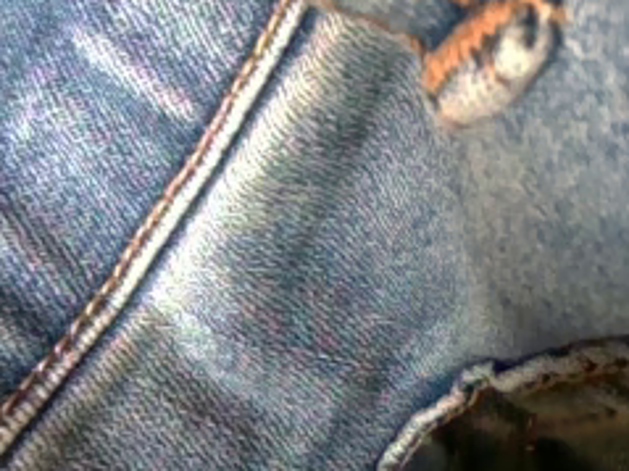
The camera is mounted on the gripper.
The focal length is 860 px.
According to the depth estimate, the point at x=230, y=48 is 102 mm from the camera.
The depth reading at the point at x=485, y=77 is 84 mm.
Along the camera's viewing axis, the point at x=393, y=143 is 100 mm out.
